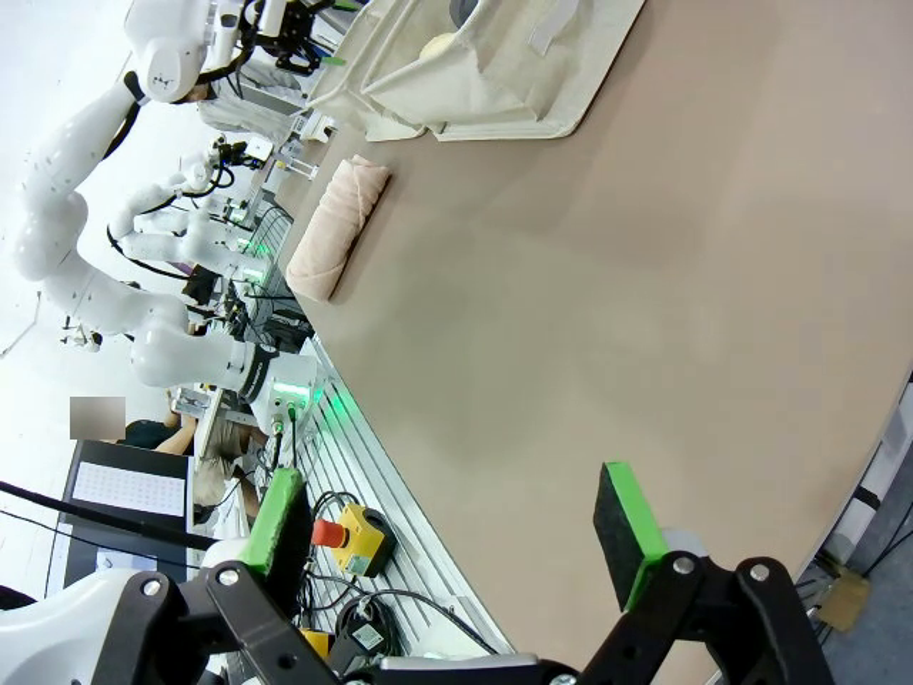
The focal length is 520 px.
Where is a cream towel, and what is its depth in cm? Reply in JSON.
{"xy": [338, 229], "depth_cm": 70.0}
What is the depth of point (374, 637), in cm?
58.3
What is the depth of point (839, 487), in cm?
17.1
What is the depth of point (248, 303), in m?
2.057
